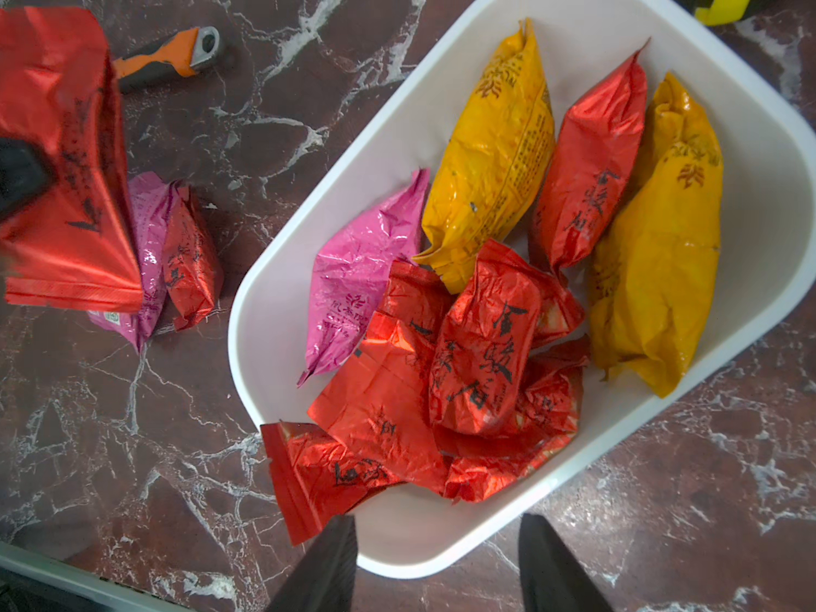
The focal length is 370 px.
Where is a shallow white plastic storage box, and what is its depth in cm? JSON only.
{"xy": [417, 534], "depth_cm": 17.9}
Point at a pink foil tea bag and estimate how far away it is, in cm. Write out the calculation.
Pixel: (380, 238)
Edges: (306, 347), (422, 169)
Apparent size = √((422 - 306)² + (347 - 169)²) = 212 px
True size ≈ 10.2 cm
Distance = focal length · true size / apparent size = 370 · 10.2 / 212 = 17.8 cm
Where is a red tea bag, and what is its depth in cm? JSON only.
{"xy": [194, 279], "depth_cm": 25.7}
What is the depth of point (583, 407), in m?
0.166
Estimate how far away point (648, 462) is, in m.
0.195
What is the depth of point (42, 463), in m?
0.349
